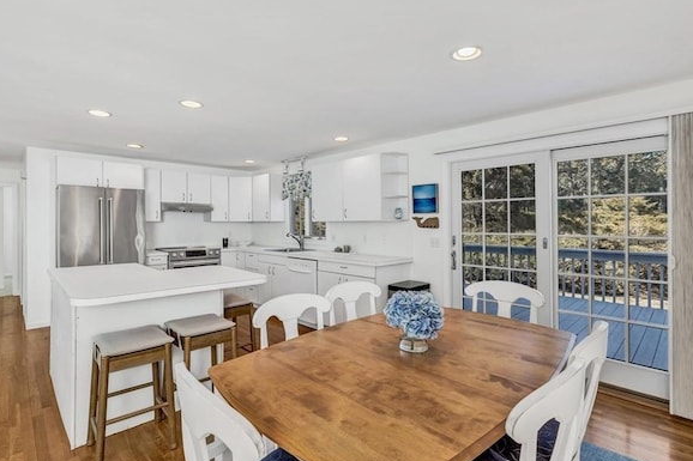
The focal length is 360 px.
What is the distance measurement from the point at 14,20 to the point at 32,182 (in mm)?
3787

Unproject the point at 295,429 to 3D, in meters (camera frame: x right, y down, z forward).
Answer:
(-0.15, 0.58, 1.07)

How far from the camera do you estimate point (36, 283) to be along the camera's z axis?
4565 mm

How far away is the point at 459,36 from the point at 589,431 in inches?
102

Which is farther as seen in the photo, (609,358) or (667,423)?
(609,358)

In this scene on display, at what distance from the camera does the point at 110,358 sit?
6.59ft

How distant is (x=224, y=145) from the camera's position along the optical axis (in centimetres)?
451

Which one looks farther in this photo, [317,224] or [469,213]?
[317,224]

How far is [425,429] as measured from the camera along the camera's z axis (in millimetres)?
1072

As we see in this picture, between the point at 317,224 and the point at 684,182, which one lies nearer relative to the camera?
the point at 684,182

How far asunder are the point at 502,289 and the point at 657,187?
4.71 ft

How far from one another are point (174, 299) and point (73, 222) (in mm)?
2838

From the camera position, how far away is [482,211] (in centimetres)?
374

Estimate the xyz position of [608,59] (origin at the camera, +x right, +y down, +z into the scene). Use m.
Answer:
(1.56, -1.02, 2.17)

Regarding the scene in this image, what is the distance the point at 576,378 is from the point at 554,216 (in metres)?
2.57

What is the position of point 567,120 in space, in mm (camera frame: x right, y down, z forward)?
(1857, -929, 3068)

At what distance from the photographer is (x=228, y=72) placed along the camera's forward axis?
2288mm

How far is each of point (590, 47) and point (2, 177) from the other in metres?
8.50

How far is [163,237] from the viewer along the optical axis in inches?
230

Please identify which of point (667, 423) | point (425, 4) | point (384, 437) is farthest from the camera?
point (667, 423)

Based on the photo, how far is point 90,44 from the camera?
1.88 meters

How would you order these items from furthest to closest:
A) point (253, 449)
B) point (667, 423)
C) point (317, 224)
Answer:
point (317, 224)
point (667, 423)
point (253, 449)

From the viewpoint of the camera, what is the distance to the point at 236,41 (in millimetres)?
1881
